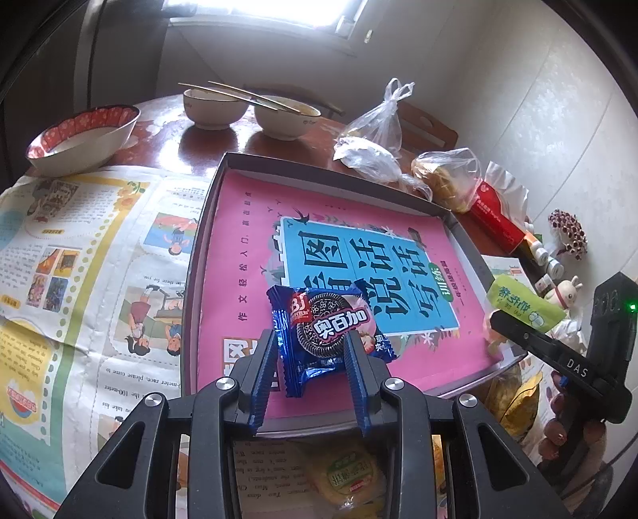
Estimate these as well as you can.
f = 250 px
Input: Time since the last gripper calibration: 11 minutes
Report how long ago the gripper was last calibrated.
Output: 11 minutes ago
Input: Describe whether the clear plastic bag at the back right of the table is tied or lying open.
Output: The clear plastic bag looks tied at the top.
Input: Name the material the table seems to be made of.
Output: Dark, glossy wood
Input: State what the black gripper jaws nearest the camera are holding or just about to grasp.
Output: The jaws are at a blue snack packet with a dark cookie pictured on it, though a firm grip isn't clear.
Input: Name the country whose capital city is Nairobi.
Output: Nairobi is the capital of Kenya.
Input: Depth reading at the spot at (x=199, y=144), in cm? A rough figure will do. Leave out the unit.
Output: 28
